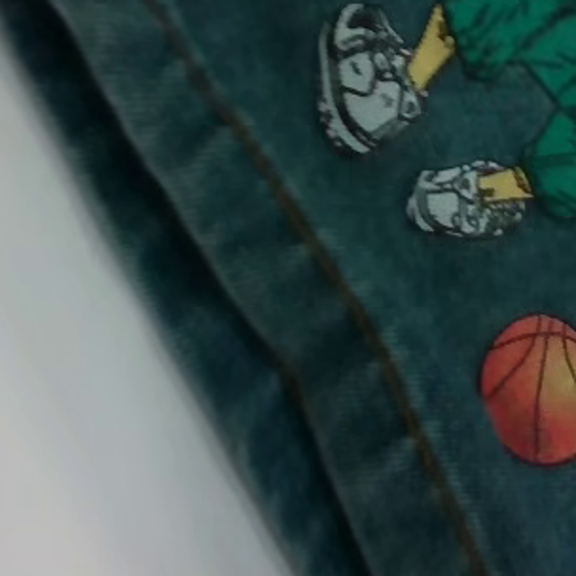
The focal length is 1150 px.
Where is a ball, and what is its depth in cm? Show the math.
Position in the image: (540, 391)
Endpoints: (509, 324), (575, 456)
Apparent size = √((575 − 509)² + (456 − 324)²) = 148 px
True size ≈ 2.7 cm
Depth = focal length × true size / apparent size = 1150 × 2.7 / 148 = 21.0 cm
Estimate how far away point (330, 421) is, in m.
0.19
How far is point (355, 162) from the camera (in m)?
0.20
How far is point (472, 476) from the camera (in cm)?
19.7
